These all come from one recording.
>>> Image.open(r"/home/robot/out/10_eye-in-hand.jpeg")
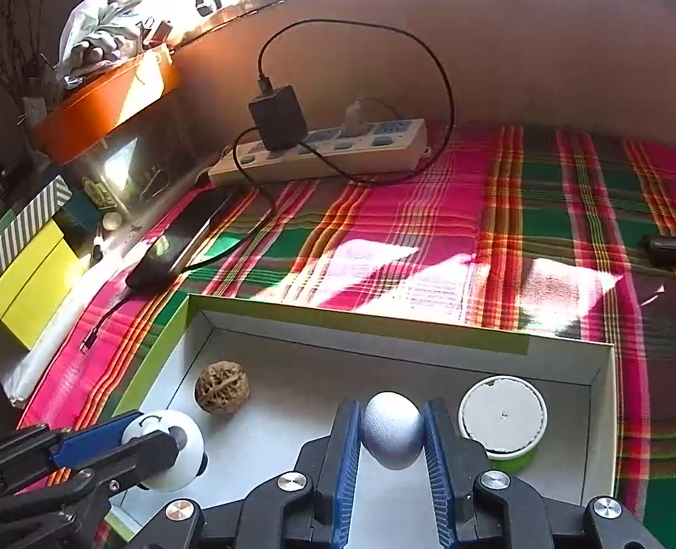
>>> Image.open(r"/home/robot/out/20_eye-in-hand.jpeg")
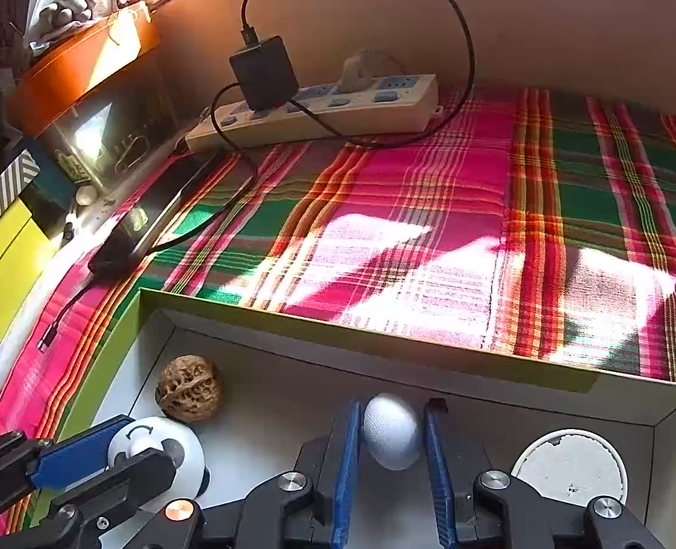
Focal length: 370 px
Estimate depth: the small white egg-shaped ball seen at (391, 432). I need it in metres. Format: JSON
{"result_m": 0.104}
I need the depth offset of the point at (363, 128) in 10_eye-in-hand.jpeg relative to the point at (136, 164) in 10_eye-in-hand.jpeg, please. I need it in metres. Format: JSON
{"result_m": -0.107}
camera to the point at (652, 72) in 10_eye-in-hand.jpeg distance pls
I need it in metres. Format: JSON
{"result_m": 0.236}
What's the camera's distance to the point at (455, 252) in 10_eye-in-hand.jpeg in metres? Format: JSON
{"result_m": 0.239}
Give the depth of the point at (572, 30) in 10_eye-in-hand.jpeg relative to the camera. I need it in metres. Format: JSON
{"result_m": 0.259}
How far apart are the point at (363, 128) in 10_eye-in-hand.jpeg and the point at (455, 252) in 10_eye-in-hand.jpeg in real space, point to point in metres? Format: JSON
{"result_m": 0.198}
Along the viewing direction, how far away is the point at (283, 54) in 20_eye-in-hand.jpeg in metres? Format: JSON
{"result_m": 0.311}
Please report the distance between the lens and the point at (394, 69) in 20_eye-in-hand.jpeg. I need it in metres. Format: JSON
{"result_m": 0.341}
